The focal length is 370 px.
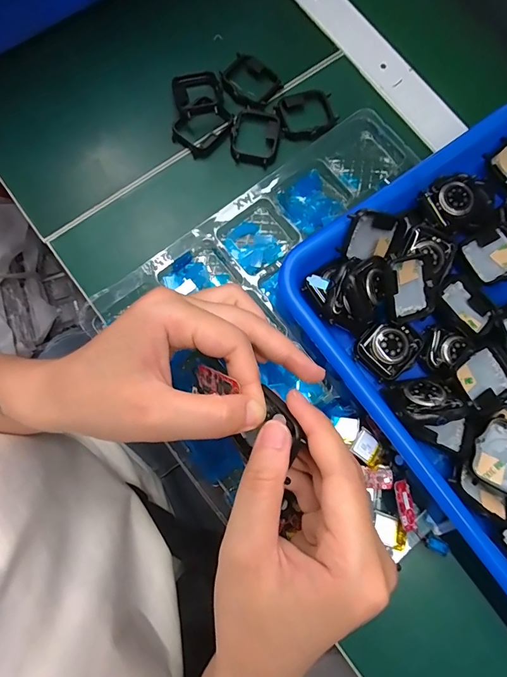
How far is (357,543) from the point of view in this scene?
0.144 m

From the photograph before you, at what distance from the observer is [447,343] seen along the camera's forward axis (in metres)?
0.253

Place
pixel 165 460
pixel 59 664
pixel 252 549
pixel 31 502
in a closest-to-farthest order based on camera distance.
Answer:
pixel 252 549 → pixel 59 664 → pixel 31 502 → pixel 165 460

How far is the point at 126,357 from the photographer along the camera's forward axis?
16.7 centimetres

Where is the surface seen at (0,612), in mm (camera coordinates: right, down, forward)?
(-120, 129, 177)

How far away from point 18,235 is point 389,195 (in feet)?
2.413

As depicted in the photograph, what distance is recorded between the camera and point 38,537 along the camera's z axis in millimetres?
216

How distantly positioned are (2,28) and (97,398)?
0.320 meters

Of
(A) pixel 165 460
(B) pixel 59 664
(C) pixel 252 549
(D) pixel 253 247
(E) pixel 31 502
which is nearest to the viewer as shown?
(C) pixel 252 549

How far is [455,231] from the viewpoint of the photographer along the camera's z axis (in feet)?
0.839

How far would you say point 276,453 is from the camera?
0.166 metres

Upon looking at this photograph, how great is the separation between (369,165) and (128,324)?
0.236 metres

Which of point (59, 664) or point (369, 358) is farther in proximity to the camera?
point (369, 358)

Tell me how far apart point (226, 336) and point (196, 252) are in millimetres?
123

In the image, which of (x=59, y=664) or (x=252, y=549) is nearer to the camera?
(x=252, y=549)

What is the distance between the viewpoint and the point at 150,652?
10.16 inches

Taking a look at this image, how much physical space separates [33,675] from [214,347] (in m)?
0.173

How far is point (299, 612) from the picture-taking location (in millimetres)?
146

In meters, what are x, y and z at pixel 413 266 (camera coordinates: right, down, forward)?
(0.107, -0.048, 0.250)

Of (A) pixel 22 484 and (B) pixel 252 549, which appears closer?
(B) pixel 252 549

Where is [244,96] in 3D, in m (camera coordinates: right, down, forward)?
(-0.007, -0.194, 0.301)

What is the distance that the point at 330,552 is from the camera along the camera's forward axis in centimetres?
14.7

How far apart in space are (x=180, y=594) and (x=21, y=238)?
0.700 metres
